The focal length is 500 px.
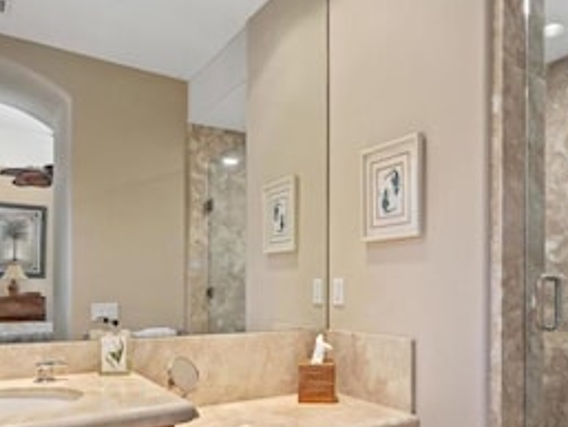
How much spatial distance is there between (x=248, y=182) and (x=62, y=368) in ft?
3.27

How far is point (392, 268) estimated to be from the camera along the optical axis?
1.79 meters

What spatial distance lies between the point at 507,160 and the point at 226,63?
1178mm

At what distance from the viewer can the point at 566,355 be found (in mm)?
2222

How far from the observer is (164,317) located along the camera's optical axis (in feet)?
5.92

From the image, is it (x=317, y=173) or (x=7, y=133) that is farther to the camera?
(x=317, y=173)

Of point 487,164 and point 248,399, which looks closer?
point 487,164

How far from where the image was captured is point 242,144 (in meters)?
2.14

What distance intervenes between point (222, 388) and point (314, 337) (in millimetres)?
447

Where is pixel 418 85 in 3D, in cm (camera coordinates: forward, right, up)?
(180, 47, 41)

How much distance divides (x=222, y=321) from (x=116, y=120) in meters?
0.81

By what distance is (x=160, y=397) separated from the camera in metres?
1.23

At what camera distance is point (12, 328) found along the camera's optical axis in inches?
61.9

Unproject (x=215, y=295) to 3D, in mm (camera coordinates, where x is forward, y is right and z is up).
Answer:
(1945, -261, -342)

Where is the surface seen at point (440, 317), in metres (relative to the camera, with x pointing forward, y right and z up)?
(1.58, 0.52, -0.36)

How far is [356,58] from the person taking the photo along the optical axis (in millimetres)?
2092

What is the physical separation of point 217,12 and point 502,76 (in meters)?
1.15

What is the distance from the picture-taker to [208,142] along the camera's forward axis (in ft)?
6.72

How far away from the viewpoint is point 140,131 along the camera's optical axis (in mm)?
1902

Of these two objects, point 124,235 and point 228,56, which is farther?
point 228,56

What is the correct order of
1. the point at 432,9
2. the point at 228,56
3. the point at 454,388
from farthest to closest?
the point at 228,56
the point at 432,9
the point at 454,388

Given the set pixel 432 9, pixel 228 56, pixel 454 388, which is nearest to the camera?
pixel 454 388

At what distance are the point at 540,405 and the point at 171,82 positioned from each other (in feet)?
5.67
